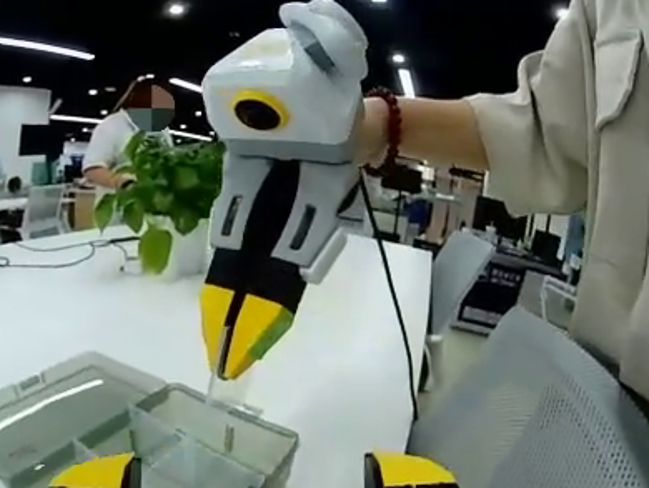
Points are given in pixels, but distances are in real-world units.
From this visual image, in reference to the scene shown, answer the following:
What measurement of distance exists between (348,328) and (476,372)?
285mm

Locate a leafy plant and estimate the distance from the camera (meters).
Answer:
[162,197], 0.627 meters

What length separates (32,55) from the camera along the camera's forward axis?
3.101m

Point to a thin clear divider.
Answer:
[217, 385]

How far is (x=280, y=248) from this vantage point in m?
0.180

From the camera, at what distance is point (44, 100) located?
3.919m

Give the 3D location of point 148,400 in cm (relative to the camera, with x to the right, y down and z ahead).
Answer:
(-13.0, 11.7, 22.0)

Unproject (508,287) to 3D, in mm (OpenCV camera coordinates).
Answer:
(1639, 303, 2776)

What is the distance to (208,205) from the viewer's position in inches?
26.45

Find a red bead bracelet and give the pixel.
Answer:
(393, 130)

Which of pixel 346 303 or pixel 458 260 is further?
pixel 458 260

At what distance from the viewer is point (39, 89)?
382.2 cm

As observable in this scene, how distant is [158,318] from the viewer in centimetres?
46.5

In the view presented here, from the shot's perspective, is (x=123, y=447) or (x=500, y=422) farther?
(x=500, y=422)

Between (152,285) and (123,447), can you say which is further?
(152,285)

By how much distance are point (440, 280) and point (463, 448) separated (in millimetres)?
1473

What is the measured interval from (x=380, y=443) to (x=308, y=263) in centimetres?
21.4

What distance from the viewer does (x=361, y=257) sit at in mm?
1262

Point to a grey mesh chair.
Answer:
(549,438)

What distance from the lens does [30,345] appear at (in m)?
0.306

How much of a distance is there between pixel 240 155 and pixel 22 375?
1.070 ft
